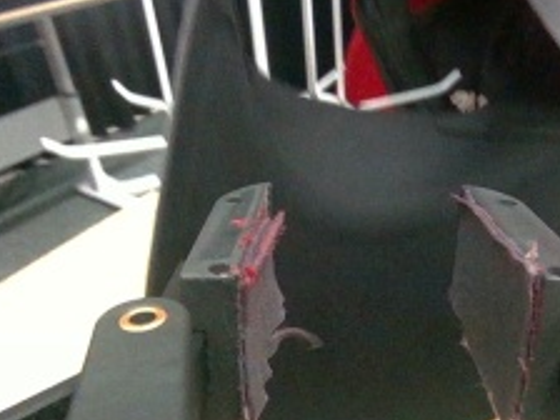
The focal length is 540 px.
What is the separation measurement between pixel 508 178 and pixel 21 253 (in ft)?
6.001

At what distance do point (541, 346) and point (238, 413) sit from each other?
0.146 ft

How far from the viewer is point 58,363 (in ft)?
1.469

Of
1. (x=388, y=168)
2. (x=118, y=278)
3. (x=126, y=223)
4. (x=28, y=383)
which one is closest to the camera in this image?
(x=388, y=168)

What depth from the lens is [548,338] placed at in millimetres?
74

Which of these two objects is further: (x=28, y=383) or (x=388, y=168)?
(x=28, y=383)

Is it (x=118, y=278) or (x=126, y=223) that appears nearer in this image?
(x=118, y=278)

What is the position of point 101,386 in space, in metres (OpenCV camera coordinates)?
(-0.020, 0.020, 0.062)

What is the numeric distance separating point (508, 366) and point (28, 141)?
1970 millimetres

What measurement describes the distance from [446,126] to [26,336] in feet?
1.377

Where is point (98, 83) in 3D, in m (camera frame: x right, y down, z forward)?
(-0.790, -0.555, 2.440)

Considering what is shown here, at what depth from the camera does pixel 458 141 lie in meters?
0.212

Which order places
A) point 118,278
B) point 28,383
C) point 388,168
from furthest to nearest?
point 118,278
point 28,383
point 388,168

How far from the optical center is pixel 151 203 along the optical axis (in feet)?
2.194

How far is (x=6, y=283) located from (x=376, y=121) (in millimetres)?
479

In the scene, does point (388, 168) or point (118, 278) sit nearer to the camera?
point (388, 168)

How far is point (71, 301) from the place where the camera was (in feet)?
1.700

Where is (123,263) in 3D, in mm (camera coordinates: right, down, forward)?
(-157, 54, 561)

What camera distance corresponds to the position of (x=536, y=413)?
0.255ft

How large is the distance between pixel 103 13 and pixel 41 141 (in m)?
0.782

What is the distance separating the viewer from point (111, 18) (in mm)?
2399

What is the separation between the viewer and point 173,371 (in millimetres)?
63

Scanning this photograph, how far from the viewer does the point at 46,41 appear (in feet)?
5.647
